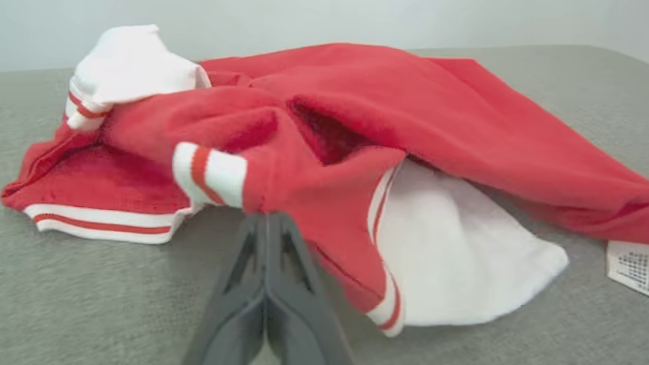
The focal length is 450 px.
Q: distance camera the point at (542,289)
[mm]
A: 211 millimeters
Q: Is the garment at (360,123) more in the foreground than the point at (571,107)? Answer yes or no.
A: yes
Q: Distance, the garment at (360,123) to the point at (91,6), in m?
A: 0.384 meters
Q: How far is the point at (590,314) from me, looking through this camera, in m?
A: 0.208 meters
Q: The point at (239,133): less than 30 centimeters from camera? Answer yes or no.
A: yes
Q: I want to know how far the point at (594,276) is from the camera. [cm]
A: 22.7 centimeters
